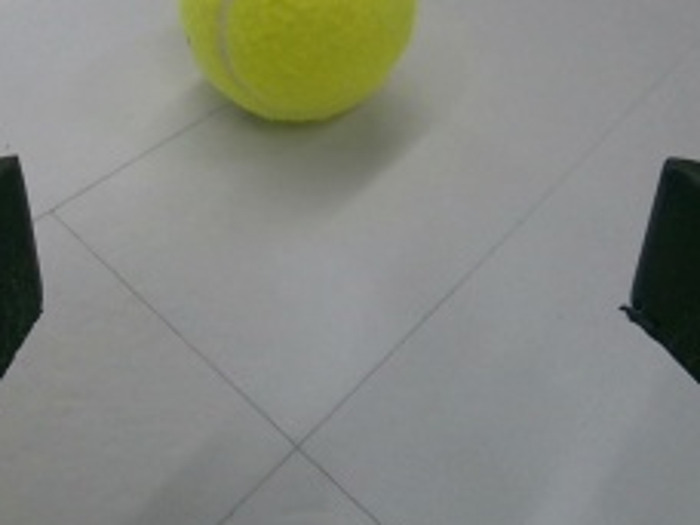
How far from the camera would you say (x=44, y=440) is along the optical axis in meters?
0.132

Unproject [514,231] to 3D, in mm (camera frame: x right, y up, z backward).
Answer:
(44, 8, -185)

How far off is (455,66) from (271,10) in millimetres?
91

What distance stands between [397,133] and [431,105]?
0.019 meters

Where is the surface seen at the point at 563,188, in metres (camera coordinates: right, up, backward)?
(0.061, 0.021, -0.198)

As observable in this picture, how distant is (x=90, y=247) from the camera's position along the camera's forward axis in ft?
0.538

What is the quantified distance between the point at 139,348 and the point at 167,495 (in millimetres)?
35

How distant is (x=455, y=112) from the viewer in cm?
21.4

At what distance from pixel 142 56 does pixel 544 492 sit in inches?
6.87

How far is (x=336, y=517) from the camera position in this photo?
13.2 centimetres

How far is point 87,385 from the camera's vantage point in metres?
0.141

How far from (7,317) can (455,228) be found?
125 mm

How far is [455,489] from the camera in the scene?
13.8cm

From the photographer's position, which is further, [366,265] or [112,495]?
[366,265]

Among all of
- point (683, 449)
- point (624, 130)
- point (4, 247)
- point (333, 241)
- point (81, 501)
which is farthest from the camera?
point (624, 130)

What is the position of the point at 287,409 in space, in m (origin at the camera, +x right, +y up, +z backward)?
(-0.014, -0.032, -0.144)

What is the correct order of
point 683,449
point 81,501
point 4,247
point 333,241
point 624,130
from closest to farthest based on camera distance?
point 4,247 < point 81,501 < point 683,449 < point 333,241 < point 624,130

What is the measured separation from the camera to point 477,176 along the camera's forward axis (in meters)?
0.197

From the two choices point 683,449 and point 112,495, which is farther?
point 683,449

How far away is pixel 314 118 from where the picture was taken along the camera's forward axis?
189 mm

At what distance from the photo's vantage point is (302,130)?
0.659 ft

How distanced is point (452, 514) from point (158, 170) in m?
0.117

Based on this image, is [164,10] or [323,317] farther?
[164,10]
